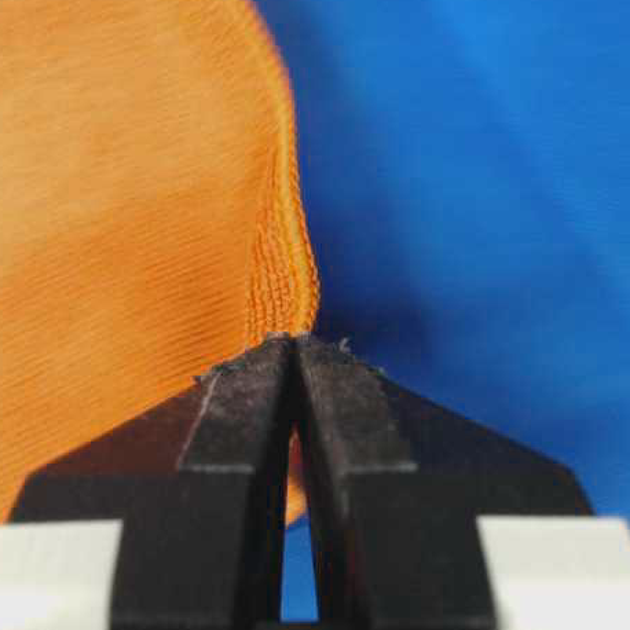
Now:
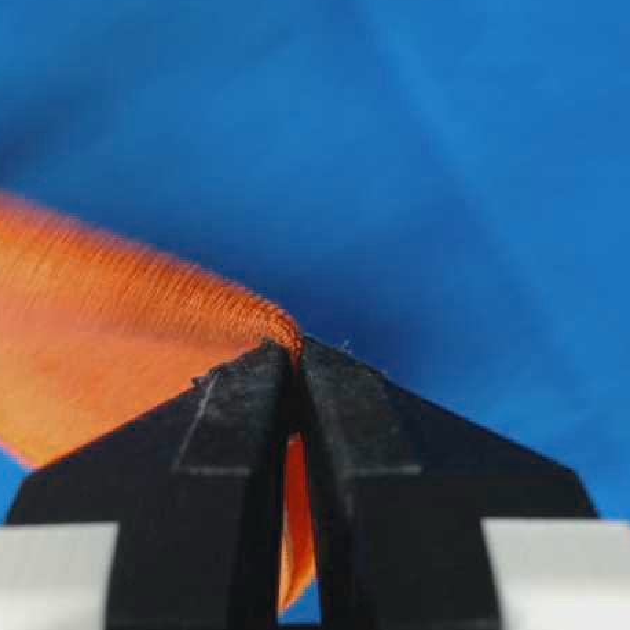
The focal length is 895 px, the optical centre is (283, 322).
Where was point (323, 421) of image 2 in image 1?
on the gripper
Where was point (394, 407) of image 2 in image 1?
on the gripper
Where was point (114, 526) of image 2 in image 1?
on the gripper
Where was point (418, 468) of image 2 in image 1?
on the gripper
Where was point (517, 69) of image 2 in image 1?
out of view
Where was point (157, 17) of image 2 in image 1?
out of view
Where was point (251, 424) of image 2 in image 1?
on the gripper
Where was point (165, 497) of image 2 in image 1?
on the gripper
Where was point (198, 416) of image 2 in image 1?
on the gripper
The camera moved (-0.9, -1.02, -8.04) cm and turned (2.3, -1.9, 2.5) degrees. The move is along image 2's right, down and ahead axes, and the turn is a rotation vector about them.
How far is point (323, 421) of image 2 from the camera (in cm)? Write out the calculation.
Same point in image 1: it moves with the camera, so can't triangulate
Depth by eye ≈ 10.9 cm
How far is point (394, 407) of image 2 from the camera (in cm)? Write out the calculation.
Same point in image 1: it moves with the camera, so can't triangulate
Depth by eye ≈ 11.0 cm
